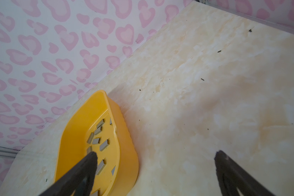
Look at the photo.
<question>need to line the fingers up with the yellow tray located at (127, 139), which way, left or right?</question>
<answer>left</answer>
<question>How far in front of the end effector tip, along its axis, is the yellow tray located at (127, 139)?</question>
<answer>about 103 mm</answer>
<question>How far is the staples located at (103, 145) from the end effector fingertips?</question>
<answer>about 239 mm</answer>
